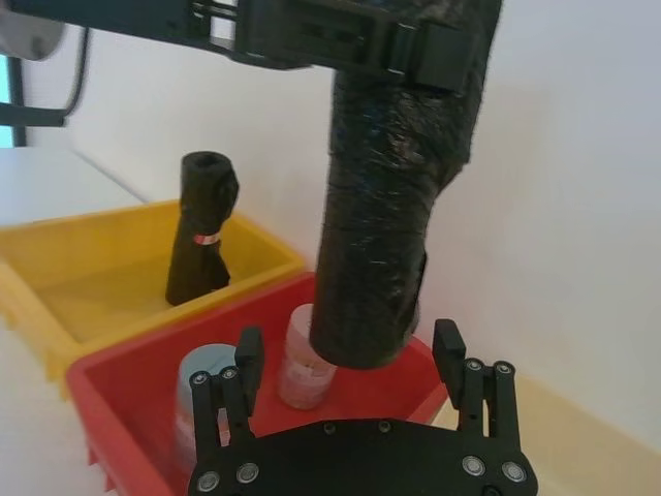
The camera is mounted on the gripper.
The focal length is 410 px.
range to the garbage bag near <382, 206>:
5.8 inches
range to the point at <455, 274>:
14.5 inches
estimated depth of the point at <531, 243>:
12.8 inches
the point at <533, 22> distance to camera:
11.1 inches
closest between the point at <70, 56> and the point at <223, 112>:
The point at <223, 112>
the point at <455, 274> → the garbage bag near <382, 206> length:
9.5 inches
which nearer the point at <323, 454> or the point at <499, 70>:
The point at <323, 454>
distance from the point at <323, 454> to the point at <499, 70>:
11.9 inches
